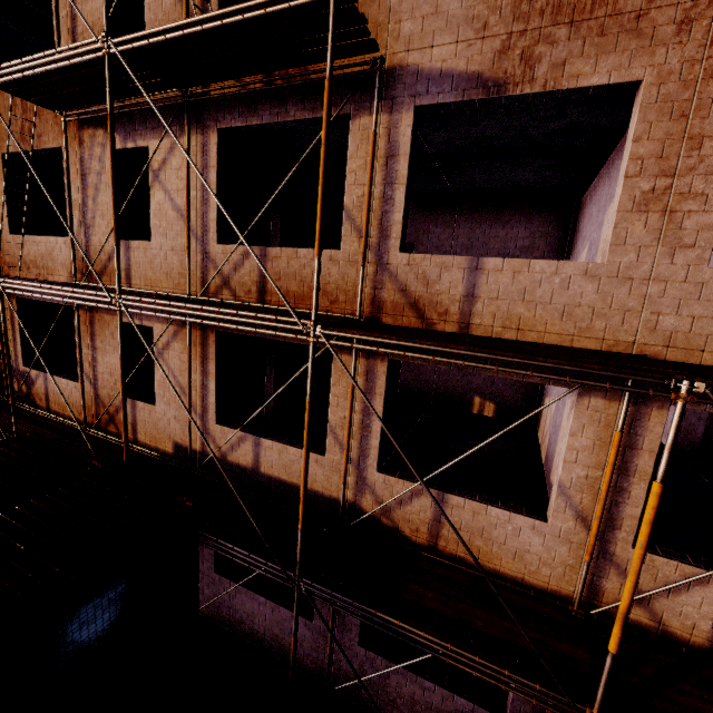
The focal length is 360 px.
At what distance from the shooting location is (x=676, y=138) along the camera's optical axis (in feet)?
14.3

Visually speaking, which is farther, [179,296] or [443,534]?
[179,296]

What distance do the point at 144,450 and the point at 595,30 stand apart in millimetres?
11581

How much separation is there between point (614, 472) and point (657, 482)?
6.21 feet

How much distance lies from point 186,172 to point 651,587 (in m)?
10.6

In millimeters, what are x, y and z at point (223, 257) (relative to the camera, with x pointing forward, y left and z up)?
(7445, 2780, 2059)

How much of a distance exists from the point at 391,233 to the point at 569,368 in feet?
11.6

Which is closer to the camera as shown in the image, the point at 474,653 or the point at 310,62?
the point at 474,653

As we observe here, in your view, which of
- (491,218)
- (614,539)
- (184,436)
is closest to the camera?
(614,539)

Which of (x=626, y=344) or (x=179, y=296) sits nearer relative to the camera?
(x=626, y=344)

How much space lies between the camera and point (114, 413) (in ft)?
31.9

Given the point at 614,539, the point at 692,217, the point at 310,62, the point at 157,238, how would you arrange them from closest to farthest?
1. the point at 692,217
2. the point at 614,539
3. the point at 310,62
4. the point at 157,238

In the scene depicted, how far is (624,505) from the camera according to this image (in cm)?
517

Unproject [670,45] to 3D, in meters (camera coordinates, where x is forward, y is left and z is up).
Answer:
(4.27, -3.76, 3.73)

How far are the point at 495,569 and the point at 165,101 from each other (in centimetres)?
1079

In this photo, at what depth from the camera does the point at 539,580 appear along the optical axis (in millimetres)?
5812

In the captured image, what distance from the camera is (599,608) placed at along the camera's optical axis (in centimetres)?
534

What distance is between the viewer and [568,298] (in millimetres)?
5070

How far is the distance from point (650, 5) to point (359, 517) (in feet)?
28.3

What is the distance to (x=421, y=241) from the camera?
1358 cm

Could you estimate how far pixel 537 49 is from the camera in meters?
4.79

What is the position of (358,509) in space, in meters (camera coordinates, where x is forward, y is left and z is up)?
(7.02, -0.03, -3.02)

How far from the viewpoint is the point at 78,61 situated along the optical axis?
19.3 ft
